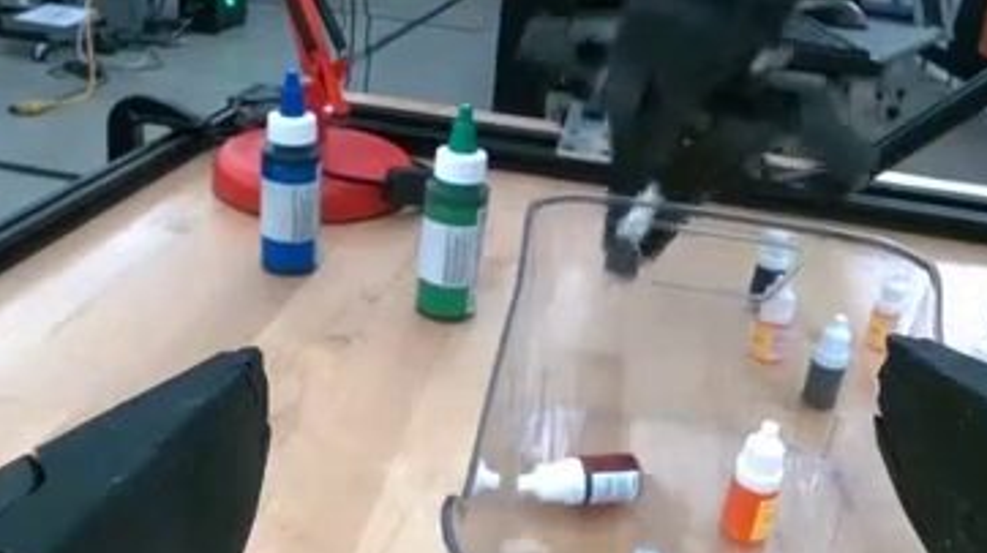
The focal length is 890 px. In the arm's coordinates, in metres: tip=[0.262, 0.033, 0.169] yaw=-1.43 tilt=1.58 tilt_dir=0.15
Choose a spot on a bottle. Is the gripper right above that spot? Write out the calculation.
Bottle: pixel (456, 200)
Going straight down, the gripper lands: below the image
Error right in the image ≈ -0.017 m
Error up in the image ≈ 0.343 m
Image right, in the arm's axes = (cos(yaw), sin(yaw)) = (cos(-1.43), sin(-1.43)) = (0.140, -0.990)
Image up, in the arm's axes = (-sin(yaw), cos(yaw)) = (0.990, 0.140)
Move = error right × image right + error up × image up = -0.017 × (0.140, -0.990) + 0.343 × (0.990, 0.140) = (0.337, 0.065) m
New position = tip + move = (0.262, 0.033) + (0.337, 0.065) = (0.599, 0.098) m
Length of the move = √(0.337² + 0.065²) = 0.343 m
Lined up (within 0.02 m)? 0.343 ≥ 0.02, so no
